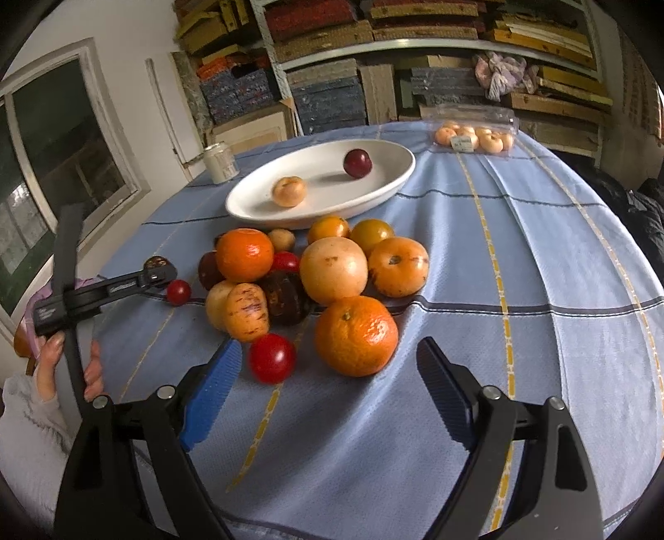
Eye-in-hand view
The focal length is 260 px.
Camera distance of the spot at pixel x=483, y=129? 34.6 centimeters
Let me check the distance from the spot at pixel x=255, y=280 to the spot at pixel x=325, y=63. 138.3 centimeters
In terms of distance from the camera, does the spot at pixel x=340, y=99 exceed the spot at pixel x=255, y=280? Return a boolean. True
Range to the spot at pixel x=142, y=204? 111.2 centimeters
In terms of distance from the camera, does the spot at pixel x=444, y=122 exceed the spot at pixel x=121, y=283? Return a boolean. True
